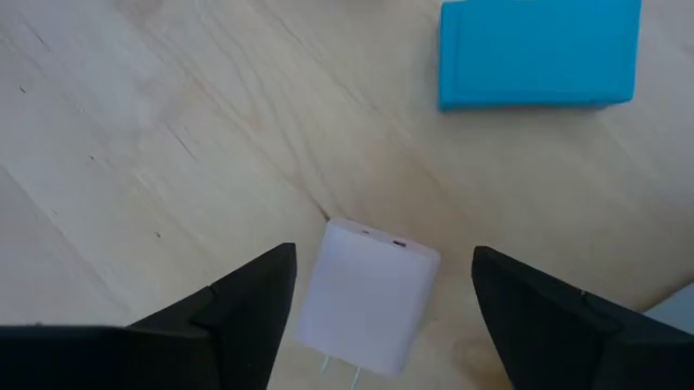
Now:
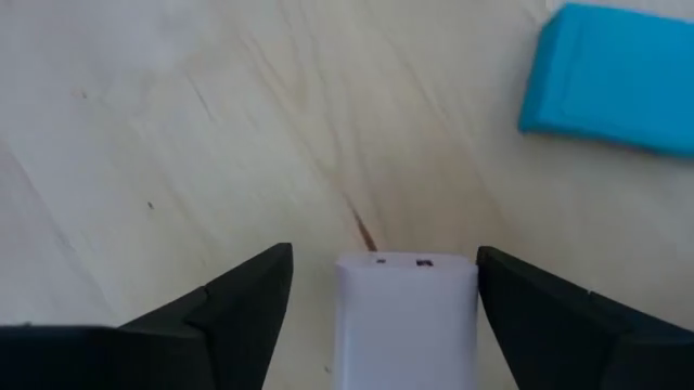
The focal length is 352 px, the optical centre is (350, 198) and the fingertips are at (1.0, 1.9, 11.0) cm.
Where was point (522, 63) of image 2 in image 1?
[428, 53]
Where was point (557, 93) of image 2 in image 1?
[454, 76]
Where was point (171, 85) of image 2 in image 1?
[156, 135]
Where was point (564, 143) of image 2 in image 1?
[480, 114]
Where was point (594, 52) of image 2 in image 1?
[477, 36]
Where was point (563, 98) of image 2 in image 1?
[463, 79]
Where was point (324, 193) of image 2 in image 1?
[291, 196]
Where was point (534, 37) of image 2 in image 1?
[434, 31]
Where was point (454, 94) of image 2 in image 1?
[379, 92]
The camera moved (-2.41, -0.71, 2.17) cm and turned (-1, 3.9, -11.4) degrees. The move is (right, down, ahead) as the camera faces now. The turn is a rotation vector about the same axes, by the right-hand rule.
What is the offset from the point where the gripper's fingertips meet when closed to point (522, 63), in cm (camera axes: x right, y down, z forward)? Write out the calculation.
Match in image 1: (428, 53)
Lens distortion: small
With the camera's turn undone = (428, 53) rotated by (1, -3.9, 11.4) degrees = (431, 64)
Shift in x = 431 − 522 = -91 px
Pixels from centre = 431 − 350 = 81 px
Depth = (focal length × move right − pixels from centre × move ahead) / shift = (352 × (-2.41) − 81 × 2.17) / (-91) = (-848.32 − 175.77) / (-91) = -1024.09 / (-91) = 11.3 cm
Right of the camera = (x − centre x) × depth / focal length = (522 − 350) × 11.3 / 352 = 5.5 cm
Down from the camera = (y − centre y) × depth / focal length = (63 − 198) × 11.3 / 352 = -4.3 cm
Offset = (right, down, depth) − fingertips = (5.5, -4.3, 11.3) − (1.0, 1.9, 11.0) = (4.5, -6.2, 0.3) cm
Is that point where the fingertips would close? no
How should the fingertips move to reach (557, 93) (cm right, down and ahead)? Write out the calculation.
Match in image 1: (454, 76)
Lens distortion: small
With the camera's turn undone = (454, 76) rotated by (1, -3.9, 11.4) degrees = (451, 92)
Shift in x = 451 − 557 = -106 px
Pixels from centre = 451 − 350 = 101 px
Depth = (focal length × move right − pixels from centre × move ahead) / shift = (352 × (-2.41) − 101 × 2.17) / (-106) = (-848.32 − 219.17) / (-106) = -1067.49 / (-106) = 10.1 cm
Right of the camera = (x − centre x) × depth / focal length = (557 − 350) × 10.1 / 352 = 5.9 cm
Down from the camera = (y − centre y) × depth / focal length = (93 − 198) × 10.1 / 352 = -3.0 cm
Offset = (right, down, depth) − fingertips = (5.9, -3.0, 10.1) − (1.0, 1.9, 11.0) = (4.9, -4.9, -0.9) cm
Is that point where the fingertips would close? no
